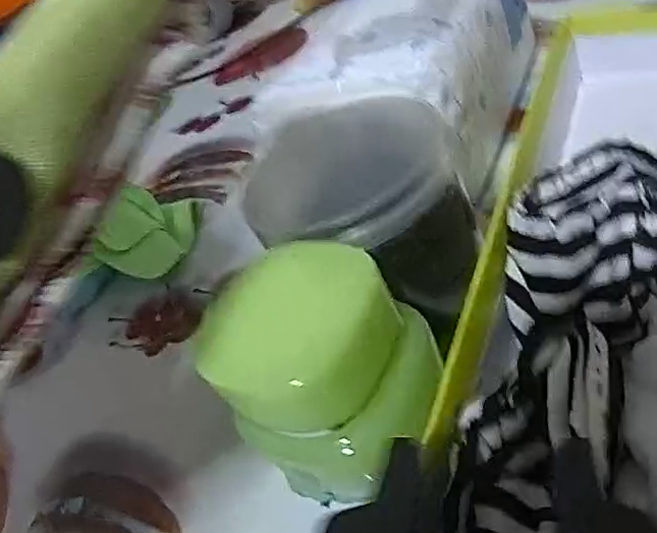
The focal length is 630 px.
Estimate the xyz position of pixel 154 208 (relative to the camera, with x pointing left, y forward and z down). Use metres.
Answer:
(0.091, 0.316, -0.030)

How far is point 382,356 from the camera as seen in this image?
0.469 ft

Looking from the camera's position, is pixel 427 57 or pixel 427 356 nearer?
pixel 427 356

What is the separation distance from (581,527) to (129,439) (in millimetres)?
199

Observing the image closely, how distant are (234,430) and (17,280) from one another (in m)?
0.12

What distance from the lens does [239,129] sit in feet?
1.29

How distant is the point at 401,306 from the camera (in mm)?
158

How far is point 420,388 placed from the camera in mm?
149

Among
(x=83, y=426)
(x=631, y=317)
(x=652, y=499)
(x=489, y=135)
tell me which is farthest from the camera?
(x=83, y=426)

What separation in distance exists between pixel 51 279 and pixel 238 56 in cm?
43.8

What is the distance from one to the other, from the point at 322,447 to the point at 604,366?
0.224 ft

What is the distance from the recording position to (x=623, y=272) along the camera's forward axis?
0.475ft

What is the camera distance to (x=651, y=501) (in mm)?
97

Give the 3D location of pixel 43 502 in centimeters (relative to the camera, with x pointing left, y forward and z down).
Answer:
(12.9, 23.8, 9.7)

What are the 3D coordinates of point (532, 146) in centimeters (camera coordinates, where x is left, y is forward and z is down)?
(-7.2, 21.4, -4.4)

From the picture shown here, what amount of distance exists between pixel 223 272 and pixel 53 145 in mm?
182

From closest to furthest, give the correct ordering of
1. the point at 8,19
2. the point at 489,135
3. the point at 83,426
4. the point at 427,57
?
the point at 427,57
the point at 489,135
the point at 83,426
the point at 8,19

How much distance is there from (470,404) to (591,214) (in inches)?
2.26

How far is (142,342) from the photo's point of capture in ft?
0.92

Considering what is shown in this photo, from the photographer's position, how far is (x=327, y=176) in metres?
0.19

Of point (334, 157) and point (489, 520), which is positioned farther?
point (334, 157)

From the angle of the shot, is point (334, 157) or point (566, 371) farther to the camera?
point (334, 157)

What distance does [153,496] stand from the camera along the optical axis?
8.36 inches
